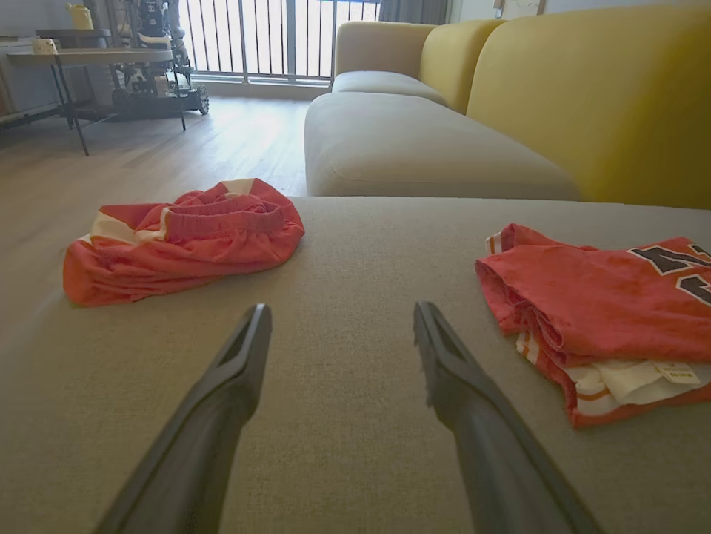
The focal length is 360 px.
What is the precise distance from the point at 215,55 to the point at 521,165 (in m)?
3.966

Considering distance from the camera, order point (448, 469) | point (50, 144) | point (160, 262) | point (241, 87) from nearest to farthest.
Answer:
point (448, 469) → point (160, 262) → point (50, 144) → point (241, 87)

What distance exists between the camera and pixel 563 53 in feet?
3.178

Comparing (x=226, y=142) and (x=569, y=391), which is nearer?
(x=569, y=391)

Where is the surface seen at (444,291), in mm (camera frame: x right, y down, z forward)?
(77, 22, 317)

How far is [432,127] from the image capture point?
105.3 centimetres

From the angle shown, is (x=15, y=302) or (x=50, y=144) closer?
(x=15, y=302)

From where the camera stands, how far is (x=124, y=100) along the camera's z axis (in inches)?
99.08

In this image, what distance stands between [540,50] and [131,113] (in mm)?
2640

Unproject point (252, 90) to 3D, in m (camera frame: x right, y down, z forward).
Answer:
(-1.058, -1.804, 3.719)

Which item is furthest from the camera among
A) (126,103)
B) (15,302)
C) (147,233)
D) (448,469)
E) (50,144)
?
(126,103)

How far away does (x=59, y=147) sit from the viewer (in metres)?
1.938

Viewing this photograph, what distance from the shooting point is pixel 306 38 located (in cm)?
370.7

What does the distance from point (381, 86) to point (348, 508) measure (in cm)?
207.8

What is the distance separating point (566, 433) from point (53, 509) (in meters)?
0.291

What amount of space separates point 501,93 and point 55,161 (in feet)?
6.867

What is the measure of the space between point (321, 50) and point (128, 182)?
294.1cm

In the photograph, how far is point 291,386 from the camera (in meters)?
0.231

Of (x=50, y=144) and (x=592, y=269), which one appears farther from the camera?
(x=50, y=144)

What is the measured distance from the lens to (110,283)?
28.8 centimetres

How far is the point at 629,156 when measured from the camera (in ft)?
2.421

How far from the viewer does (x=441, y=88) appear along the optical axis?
2.072m

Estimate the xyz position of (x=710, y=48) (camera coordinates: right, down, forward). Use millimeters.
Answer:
(612, -377, 621)
